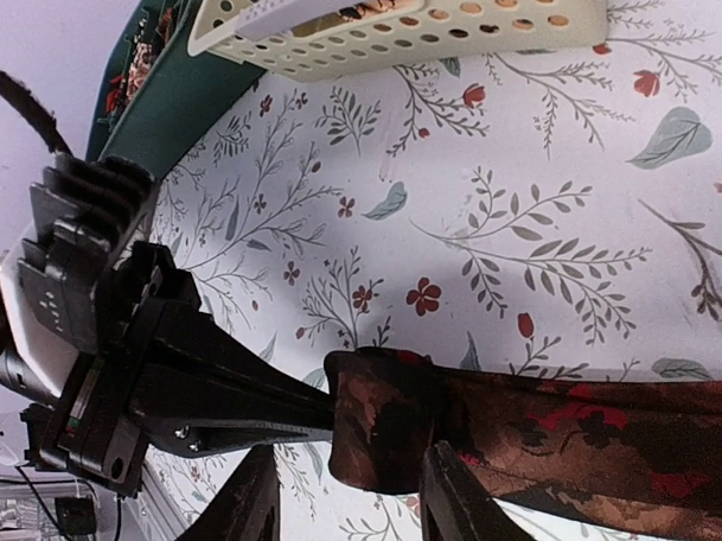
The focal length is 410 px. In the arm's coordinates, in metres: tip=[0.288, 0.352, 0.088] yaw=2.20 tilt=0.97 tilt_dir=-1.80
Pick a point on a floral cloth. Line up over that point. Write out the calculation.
Floral cloth: pixel (504, 214)
Where the gripper would land: (473, 418)
Error right in the image ≈ 0.016 m
Error up in the image ≈ 0.078 m
Image right, in the arm's axes = (cos(yaw), sin(yaw)) = (cos(2.20), sin(2.20)) = (-0.589, 0.808)
Image up, in the arm's axes = (-sin(yaw), cos(yaw)) = (-0.808, -0.589)
Move = error right × image right + error up × image up = 0.016 × (-0.589, 0.808) + 0.078 × (-0.808, -0.589) = (-0.072, -0.033) m
New position = tip + move = (0.288, 0.352) + (-0.072, -0.033) = (0.216, 0.319) m
Length of the move = √((-0.072)² + (-0.033)²) = 0.079 m
Lined up to begin with (within 0.02 m)? 0.079 ≥ 0.02, so no
